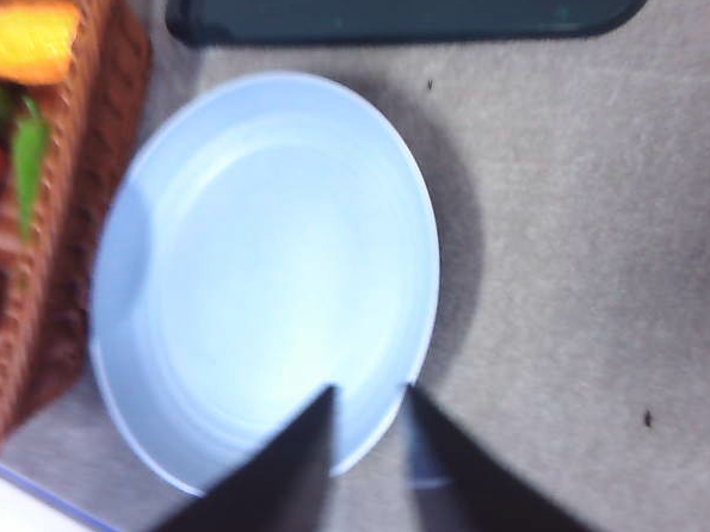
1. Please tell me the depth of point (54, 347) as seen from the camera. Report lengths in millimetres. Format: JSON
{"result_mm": 297}
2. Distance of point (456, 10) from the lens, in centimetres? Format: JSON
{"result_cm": 24.2}
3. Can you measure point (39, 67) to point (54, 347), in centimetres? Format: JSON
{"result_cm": 16.9}
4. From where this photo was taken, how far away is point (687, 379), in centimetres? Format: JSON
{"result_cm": 18.4}
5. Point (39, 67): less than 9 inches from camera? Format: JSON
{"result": false}
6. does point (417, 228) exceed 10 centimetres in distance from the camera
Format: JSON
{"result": true}
